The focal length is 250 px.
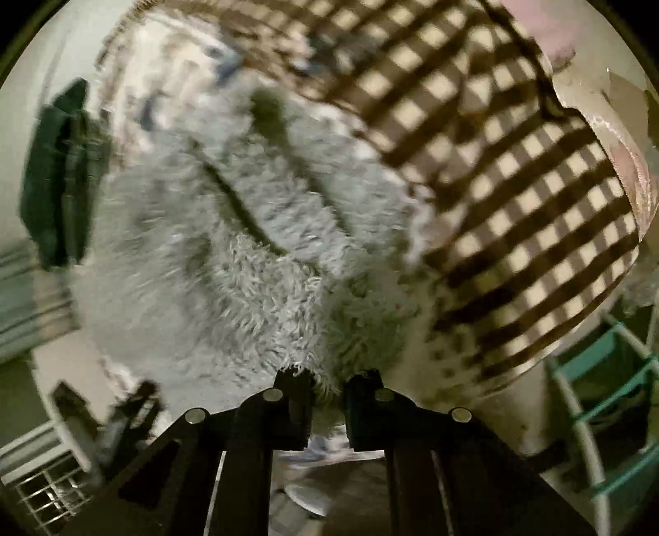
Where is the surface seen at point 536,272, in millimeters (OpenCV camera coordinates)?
(129, -4, 113)

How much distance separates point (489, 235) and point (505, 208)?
19 millimetres

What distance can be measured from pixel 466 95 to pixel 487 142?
0.028 meters

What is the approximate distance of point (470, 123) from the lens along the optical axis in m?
0.098

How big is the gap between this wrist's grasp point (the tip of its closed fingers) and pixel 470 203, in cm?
11.2

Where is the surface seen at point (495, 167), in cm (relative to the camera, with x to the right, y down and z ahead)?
(9.1, -6.0, 10.1)

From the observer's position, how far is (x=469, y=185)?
114 mm

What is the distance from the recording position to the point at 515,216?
0.351 ft

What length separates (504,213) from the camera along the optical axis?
0.110m

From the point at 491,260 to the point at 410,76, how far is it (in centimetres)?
11.4

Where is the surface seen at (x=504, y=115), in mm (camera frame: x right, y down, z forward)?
(94, -86, 85)

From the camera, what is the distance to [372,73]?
0.102 m

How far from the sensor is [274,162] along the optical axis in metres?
0.133

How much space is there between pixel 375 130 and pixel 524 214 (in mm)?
96

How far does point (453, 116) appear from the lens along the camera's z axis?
100 mm

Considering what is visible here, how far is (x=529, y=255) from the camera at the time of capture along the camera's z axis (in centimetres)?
11.2

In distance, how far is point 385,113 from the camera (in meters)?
0.112

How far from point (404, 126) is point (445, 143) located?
2.4cm

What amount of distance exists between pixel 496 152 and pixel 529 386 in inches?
7.02

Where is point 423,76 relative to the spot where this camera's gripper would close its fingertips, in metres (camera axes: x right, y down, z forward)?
(0.052, -0.147, -0.033)
